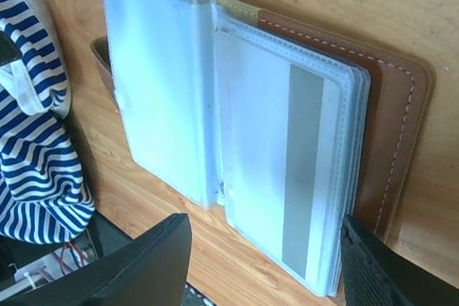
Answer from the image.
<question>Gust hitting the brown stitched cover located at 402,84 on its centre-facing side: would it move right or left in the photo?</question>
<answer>Right</answer>
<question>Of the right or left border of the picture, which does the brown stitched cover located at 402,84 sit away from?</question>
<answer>Left</answer>
